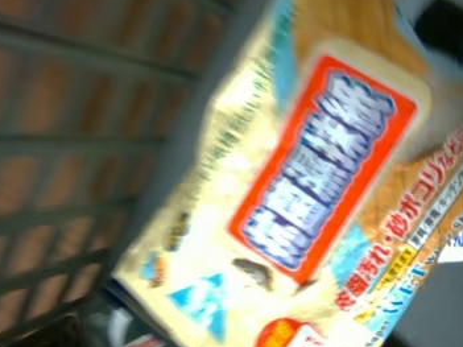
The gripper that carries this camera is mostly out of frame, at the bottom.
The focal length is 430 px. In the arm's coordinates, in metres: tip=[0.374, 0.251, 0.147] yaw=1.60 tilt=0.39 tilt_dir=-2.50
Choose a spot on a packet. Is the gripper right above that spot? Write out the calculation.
Packet: pixel (278, 261)
Going straight down, the gripper lands at: (332, 250)
Error right in the image ~ -0.021 m
Error up in the image ~ -0.006 m
Image right, in the arm's axes = (cos(yaw), sin(yaw)) = (cos(1.60), sin(1.60)) = (-0.029, 1.000)
Image up, in the arm's axes = (-sin(yaw), cos(yaw)) = (-1.000, -0.029)
Move = error right * image right + error up * image up = -0.021 * (-0.029, 1.000) + (-0.006) * (-1.000, -0.029) = (0.007, -0.021) m
New position = tip + move = (0.374, 0.251) + (0.007, -0.021) = (0.381, 0.230) m
Length of the move = sqrt(0.007**2 + (-0.021)**2) = 0.022 m
Lined up (within 0.02 m)? 0.022 >= 0.02, so no
